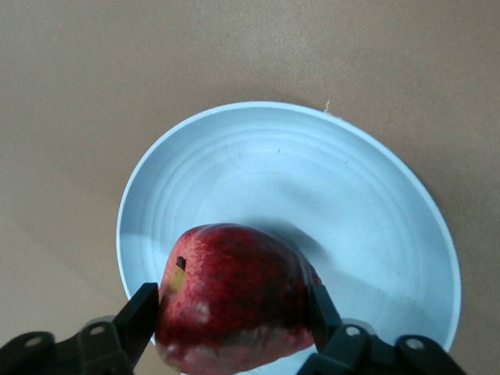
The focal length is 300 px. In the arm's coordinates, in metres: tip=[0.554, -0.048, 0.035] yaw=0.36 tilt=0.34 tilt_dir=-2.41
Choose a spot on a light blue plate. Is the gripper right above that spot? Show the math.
Light blue plate: at (289, 171)
Going straight down, the gripper lands at: (233, 305)
Gap right in the picture ≈ 0.023 m
Gap up in the picture ≈ 0.069 m
Picture right, in the arm's axes = (cos(yaw), sin(yaw)) = (cos(0.36), sin(0.36)) = (0.936, 0.352)
Picture up, in the arm's axes = (-sin(yaw), cos(yaw)) = (-0.352, 0.936)
Move = gap right × picture right + gap up × picture up = 0.023 × (0.936, 0.352) + 0.069 × (-0.352, 0.936) = (-0.003, 0.073) m
New position = tip + move = (0.554, -0.048) + (-0.003, 0.073) = (0.551, 0.025) m
Distance to move = √((-0.003)² + 0.073²) = 0.073 m
Lined up (within 0.02 m)? 0.073 ≥ 0.02, so no
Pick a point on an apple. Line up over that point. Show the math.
Apple: at (233, 314)
Going straight down, the gripper lands at: (233, 305)
Gap right in the picture ≈ 0.012 m
Gap up in the picture ≈ 0.017 m, after correcting for the viewing angle (in raw pixels, the point is below the landing spot)
Picture right, in the arm's axes = (cos(yaw), sin(yaw)) = (cos(0.36), sin(0.36)) = (0.936, 0.352)
Picture up, in the arm's axes = (-sin(yaw), cos(yaw)) = (-0.352, 0.936)
Move = gap right × picture right + gap up × picture up = 0.012 × (0.936, 0.352) + 0.017 × (-0.352, 0.936) = (0.005, 0.020) m
New position = tip + move = (0.554, -0.048) + (0.005, 0.020) = (0.559, -0.028) m
Distance to move = √(0.005² + 0.020²) = 0.021 m
Already lined up (within 0.02 m)? 0.021 ≥ 0.02, so no
